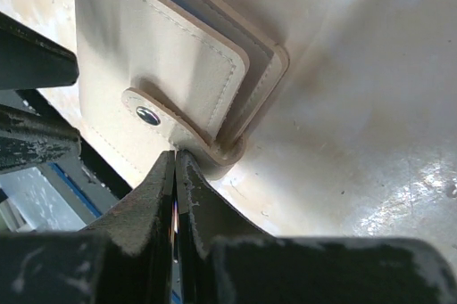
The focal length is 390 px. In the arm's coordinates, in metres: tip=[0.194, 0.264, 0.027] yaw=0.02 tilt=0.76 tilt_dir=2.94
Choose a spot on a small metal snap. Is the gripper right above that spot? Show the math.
Small metal snap: pixel (145, 114)
Where the gripper would land: (202, 136)
Error right in the image ~ -0.011 m
Error up in the image ~ 0.018 m
Image right, in the arm's axes = (cos(yaw), sin(yaw)) = (cos(0.02), sin(0.02)) = (1.000, 0.020)
Image up, in the arm's axes = (-sin(yaw), cos(yaw)) = (-0.020, 1.000)
Move = error right * image right + error up * image up = -0.011 * (1.000, 0.020) + 0.018 * (-0.020, 1.000) = (-0.011, 0.018) m
Target = tip + move = (0.194, 0.264) + (-0.011, 0.018) = (0.183, 0.282) m
Length of the move = sqrt((-0.011)**2 + 0.018**2) = 0.021 m
Lined up (within 0.02 m)? 0.021 >= 0.02, so no
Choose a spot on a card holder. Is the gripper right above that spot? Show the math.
Card holder: pixel (182, 68)
Where the gripper would land: (202, 136)
Error right in the image ~ 0.005 m (as if seen from straight overhead; perspective puts the point's pixel left of the landing spot)
Error up in the image ~ 0.045 m
Image right, in the arm's axes = (cos(yaw), sin(yaw)) = (cos(0.02), sin(0.02)) = (1.000, 0.020)
Image up, in the arm's axes = (-sin(yaw), cos(yaw)) = (-0.020, 1.000)
Move = error right * image right + error up * image up = 0.005 * (1.000, 0.020) + 0.045 * (-0.020, 1.000) = (0.004, 0.045) m
Target = tip + move = (0.194, 0.264) + (0.004, 0.045) = (0.198, 0.309) m
Length of the move = sqrt(0.004**2 + 0.045**2) = 0.045 m
Lined up (within 0.02 m)? 0.045 >= 0.02, so no
